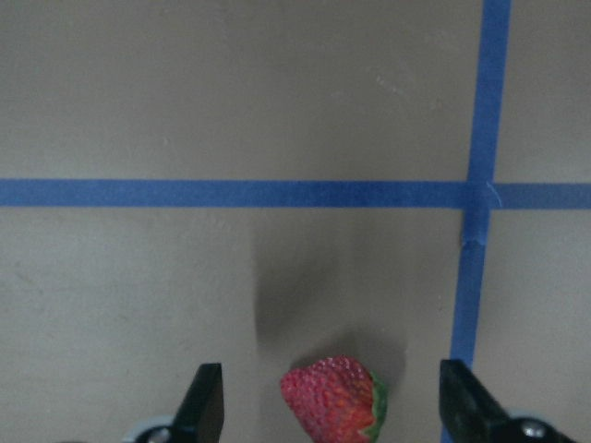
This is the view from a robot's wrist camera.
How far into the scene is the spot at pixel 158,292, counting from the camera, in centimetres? The camera is 16.2 centimetres from the spot at pixel 158,292.
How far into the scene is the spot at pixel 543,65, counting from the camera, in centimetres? The camera is 14.8 centimetres from the spot at pixel 543,65.
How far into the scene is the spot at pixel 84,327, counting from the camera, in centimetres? The camera is 16.4 centimetres from the spot at pixel 84,327.
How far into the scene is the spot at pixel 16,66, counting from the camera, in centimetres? The camera is 14.3 centimetres from the spot at pixel 16,66.
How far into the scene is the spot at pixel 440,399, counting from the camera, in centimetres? The camera is 14.9 centimetres from the spot at pixel 440,399.
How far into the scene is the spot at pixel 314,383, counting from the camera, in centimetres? The camera is 15.2 centimetres from the spot at pixel 314,383.
